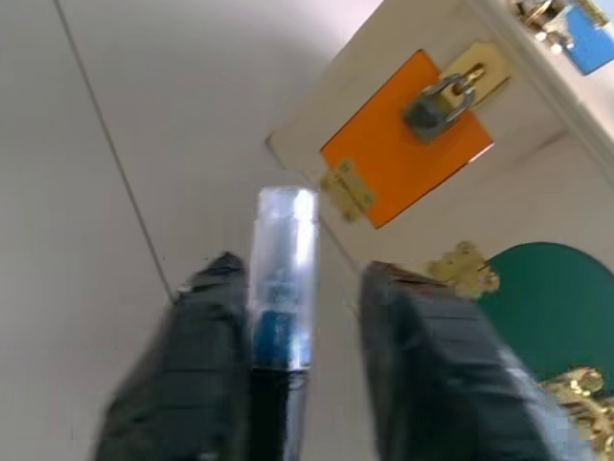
Tell me the distance between the spot at (516,190) and the pen at (276,364). Give it in inches. Round it. -> ~6in
How far does the camera sit from the spot at (555,49)? Give it in inches. Round it. -> The camera is 8in from the spot at (555,49).
Say the depth of the spot at (531,90). Give it in inches. Round it. -> Approximately 8in.
What's the as-the-crow-flies distance from the spot at (531,90) to the spot at (281,423)? Give it in inches. Round it. -> About 7in apart.
What's the distance between the spot at (156,42) and the spot at (555,49)? Give it in inches. Round it. -> Estimated: 7in.
what is the distance from camera to the spot at (516,190) minus the distance to the spot at (219,277)
Give it in inches. Round it. -> Around 5in deeper.
